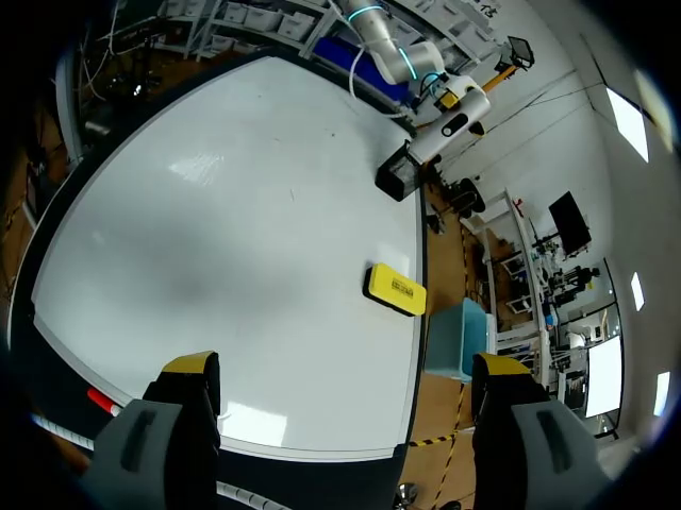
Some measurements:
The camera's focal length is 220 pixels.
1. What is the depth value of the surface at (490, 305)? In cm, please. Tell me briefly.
The depth of the surface at (490, 305) is 221.0 cm.
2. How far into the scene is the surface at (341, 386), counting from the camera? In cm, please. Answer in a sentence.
Along the camera's viewing axis, the surface at (341, 386) is 25.0 cm out.
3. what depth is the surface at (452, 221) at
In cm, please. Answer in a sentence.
The range from the camera to the surface at (452, 221) is 237.3 cm.
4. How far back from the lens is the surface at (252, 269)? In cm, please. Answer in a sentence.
By my estimate, the surface at (252, 269) is 25.0 cm from the camera.
